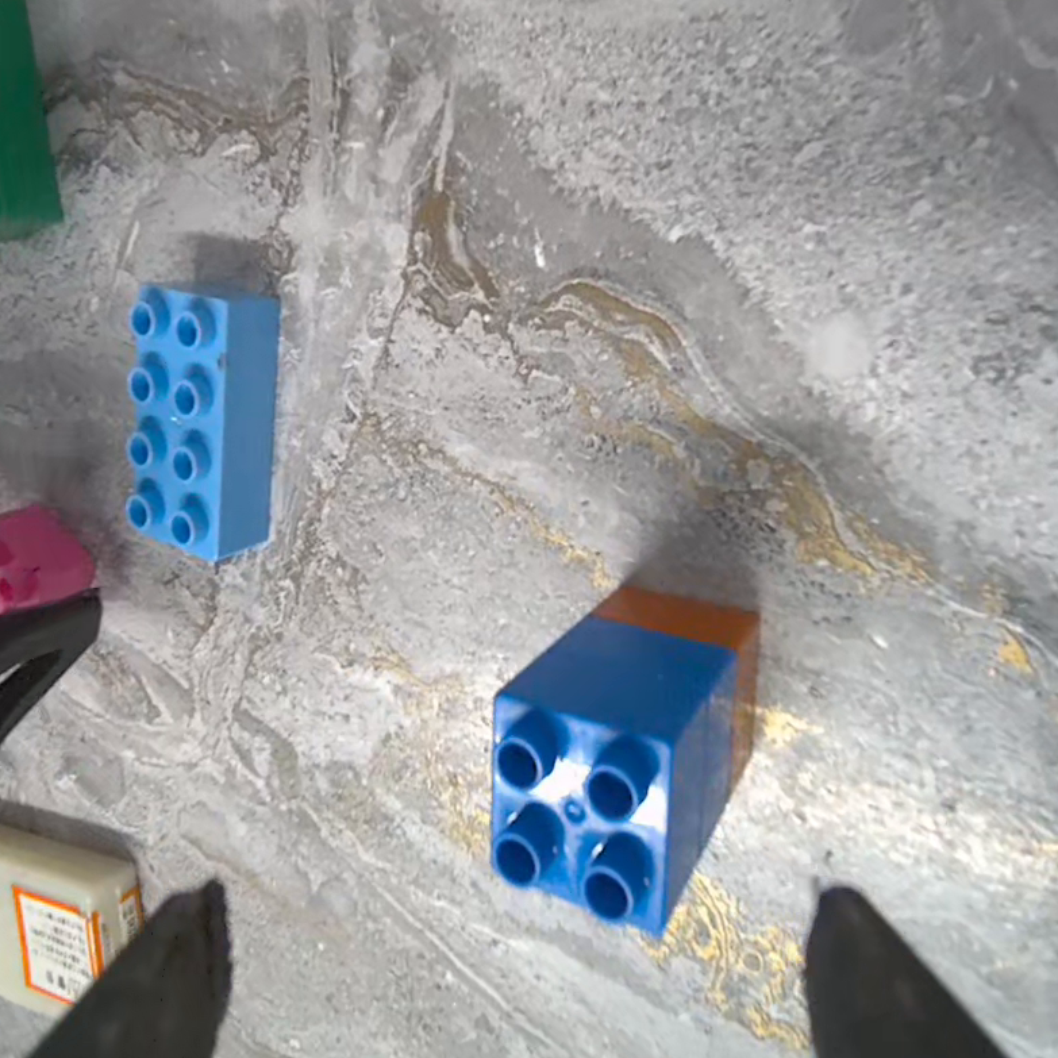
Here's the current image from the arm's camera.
Suppose the wrist-camera picture is spun 180 degrees. Of the blue toy block at (616, 720) or the blue building block at (202, 383), which ends up closer to the image's top?
A. the blue building block B. the blue toy block
=> B.
If the camera's far clipping plane were pulled steadily inward, which of the blue building block at (202, 383) or the blue toy block at (616, 720) would get clipped first?
A. the blue building block B. the blue toy block
=> A.
In the camera view, does sliding the blue toy block at (616, 720) toward the blue building block at (202, 383) mean moving it right or left?
A. right B. left
=> B.
If the arm picks up the blue toy block at (616, 720) and sets it down on the blue building block at (202, 383), is its sideways motion in the image rightward?
A. yes B. no
=> B.
Treated as a south-up map, would the blue building block at (202, 383) lie to the north of the blue toy block at (616, 720)?
A. yes B. no
=> B.
